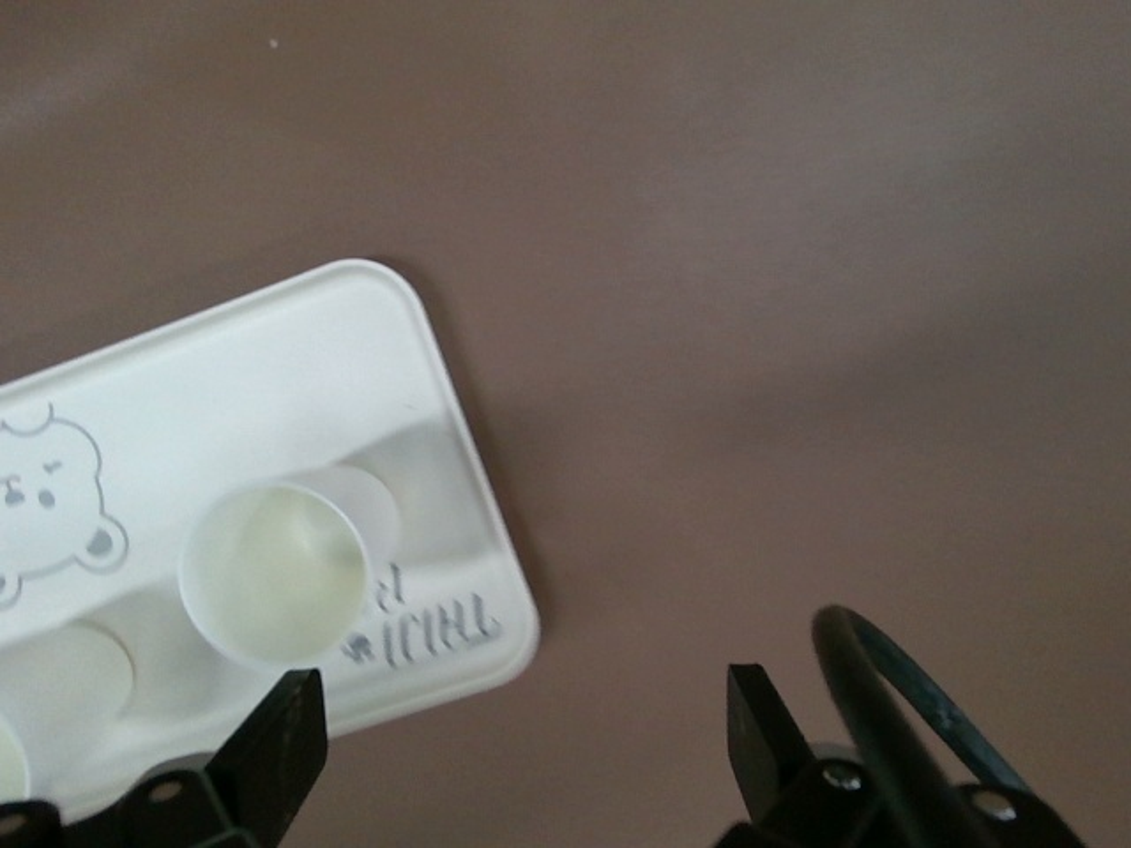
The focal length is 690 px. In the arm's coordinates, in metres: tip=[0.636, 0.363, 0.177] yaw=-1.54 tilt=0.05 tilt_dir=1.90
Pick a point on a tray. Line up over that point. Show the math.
Tray: pixel (265, 389)
Where the gripper would land: (562, 499)
Gap right in the image ≈ -0.146 m
Gap up in the image ≈ 0.058 m
Image right, in the arm's axes = (cos(yaw), sin(yaw)) = (cos(-1.54), sin(-1.54)) = (0.031, -1.000)
Image up, in the arm's axes = (-sin(yaw), cos(yaw)) = (1.000, 0.031)
Move = gap right × image right + gap up × image up = -0.146 × (0.031, -1.000) + 0.058 × (1.000, 0.031) = (0.053, 0.148) m
Target = tip + move = (0.636, 0.363) + (0.053, 0.148) = (0.689, 0.511) m
Distance to move = √(0.053² + 0.148²) = 0.157 m
Lined up already (within 0.02 m)? 0.157 ≥ 0.02, so no
